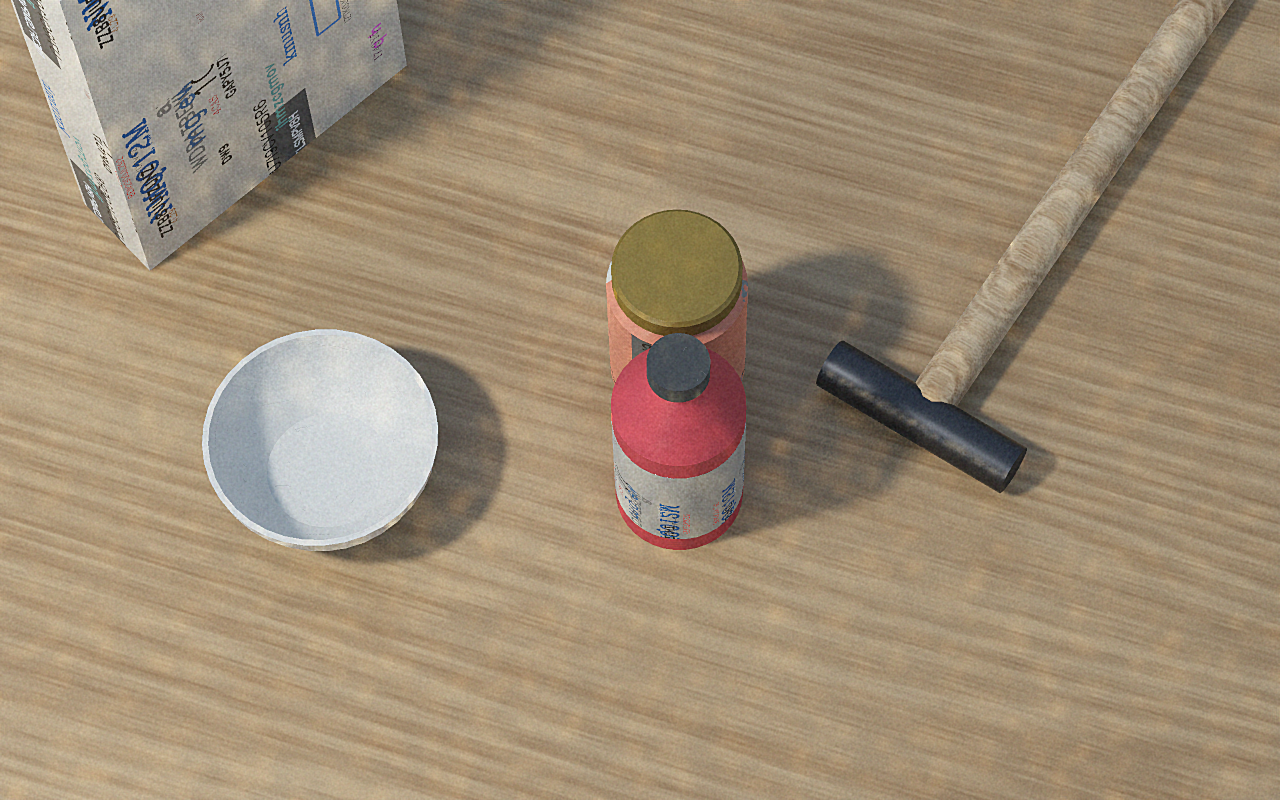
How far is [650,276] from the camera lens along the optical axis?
1597 mm

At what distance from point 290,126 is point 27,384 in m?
0.193

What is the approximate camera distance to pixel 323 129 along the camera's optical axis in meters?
1.764

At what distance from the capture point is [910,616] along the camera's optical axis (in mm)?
1648

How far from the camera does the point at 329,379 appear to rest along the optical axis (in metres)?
1.686

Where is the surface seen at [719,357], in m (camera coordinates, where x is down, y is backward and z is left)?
(-0.021, -1.584, -0.038)

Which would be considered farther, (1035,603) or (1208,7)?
(1208,7)

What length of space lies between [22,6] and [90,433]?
0.250 m

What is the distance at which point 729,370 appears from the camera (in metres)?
1.579

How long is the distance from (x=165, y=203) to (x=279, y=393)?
11.5cm

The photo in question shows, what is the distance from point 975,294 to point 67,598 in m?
0.495

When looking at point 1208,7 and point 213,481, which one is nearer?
point 213,481

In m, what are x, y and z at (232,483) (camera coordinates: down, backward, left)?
(0.042, -1.656, 0.206)

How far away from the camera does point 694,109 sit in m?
1.769

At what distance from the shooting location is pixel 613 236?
5.704 feet

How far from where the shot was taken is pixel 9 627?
1653 mm
